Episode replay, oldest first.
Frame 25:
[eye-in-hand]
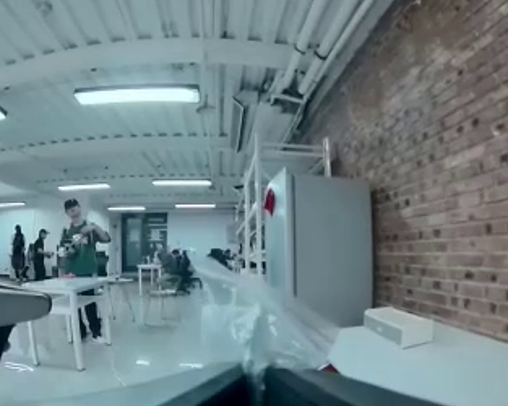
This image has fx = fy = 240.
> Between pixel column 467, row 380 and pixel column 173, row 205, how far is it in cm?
463.2 cm.
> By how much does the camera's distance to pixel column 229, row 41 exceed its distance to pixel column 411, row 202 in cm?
94.0 cm.
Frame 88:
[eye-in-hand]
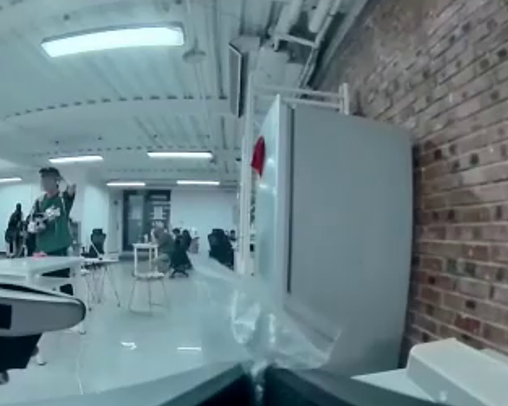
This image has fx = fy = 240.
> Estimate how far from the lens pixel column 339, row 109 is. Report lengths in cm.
149.0 cm.
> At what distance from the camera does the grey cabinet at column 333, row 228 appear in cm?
78.0 cm.
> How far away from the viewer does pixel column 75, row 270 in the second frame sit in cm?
211.0 cm.
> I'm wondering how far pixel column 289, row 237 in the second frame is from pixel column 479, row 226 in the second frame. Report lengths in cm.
61.0 cm.
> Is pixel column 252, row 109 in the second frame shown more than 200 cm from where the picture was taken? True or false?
False.
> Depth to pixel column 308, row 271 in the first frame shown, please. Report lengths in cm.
123.4 cm.
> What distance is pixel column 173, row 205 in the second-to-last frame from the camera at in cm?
451.2 cm.
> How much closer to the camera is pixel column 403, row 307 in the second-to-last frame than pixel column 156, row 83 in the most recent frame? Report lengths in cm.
185.5 cm.
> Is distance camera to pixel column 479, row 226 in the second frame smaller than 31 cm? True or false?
False.
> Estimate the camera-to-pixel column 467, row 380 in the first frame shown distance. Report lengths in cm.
38.9 cm.
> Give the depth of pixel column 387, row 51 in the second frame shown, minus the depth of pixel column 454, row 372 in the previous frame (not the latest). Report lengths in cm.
68.7 cm.
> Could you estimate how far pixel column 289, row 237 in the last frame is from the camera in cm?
75.4 cm.
